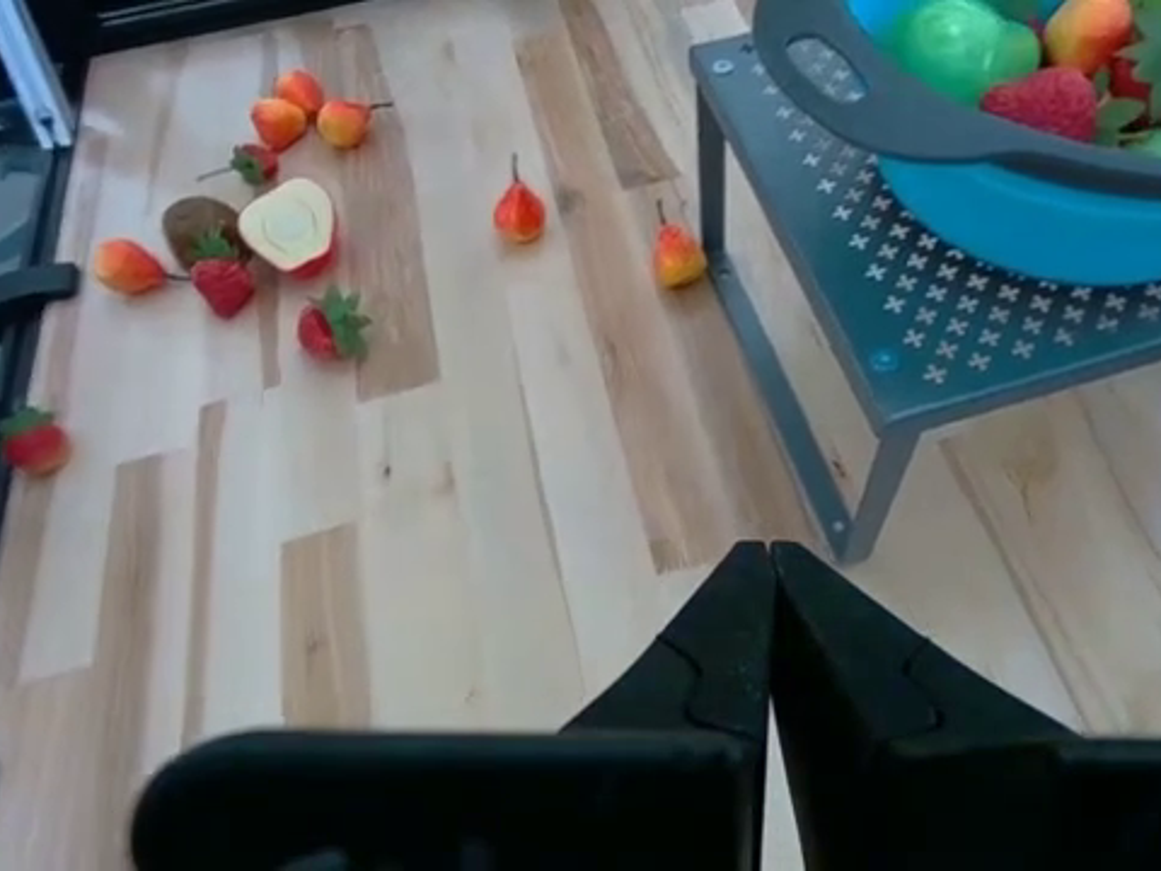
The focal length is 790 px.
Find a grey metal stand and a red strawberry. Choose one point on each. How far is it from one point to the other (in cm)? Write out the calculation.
Grey metal stand: pixel (961, 337), depth ~ 26.8 cm
Red strawberry: pixel (1046, 100), depth ~ 25.2 cm
Offset across the image ~ 7.8 cm
Depth offset = 26.8 - 25.2 = 1.6 cm
Straight-line distance = sqrt(offset across the image**2 + depth offset**2) = sqrt(7.8**2 + 1.6**2) = 8.0 cm
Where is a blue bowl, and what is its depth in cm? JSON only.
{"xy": [1077, 214], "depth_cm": 22.3}
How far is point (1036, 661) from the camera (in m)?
0.343
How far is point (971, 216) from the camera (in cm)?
25.0
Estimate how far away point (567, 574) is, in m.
0.375
